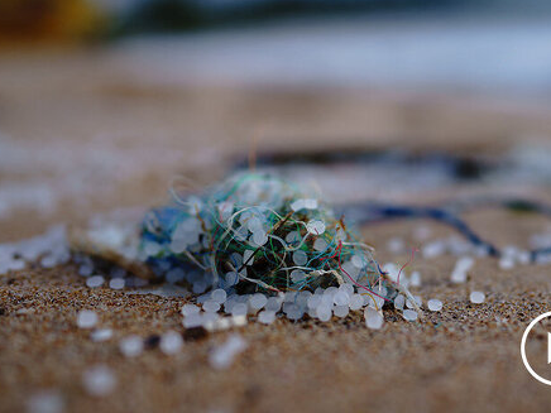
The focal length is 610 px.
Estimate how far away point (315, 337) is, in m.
0.127
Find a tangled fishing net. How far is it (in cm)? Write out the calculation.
Position in the image: (260, 241)
Endpoints: (142, 224), (399, 287)
Size in pixels = √((399 - 142)² + (287 - 224)²) = 265 px
True size ≈ 6.0 cm
Distance = focal length · true size / size in pixels = 610 · 6.0 / 265 = 13.8 cm
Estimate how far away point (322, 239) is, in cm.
13.6
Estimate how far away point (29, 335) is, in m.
0.124
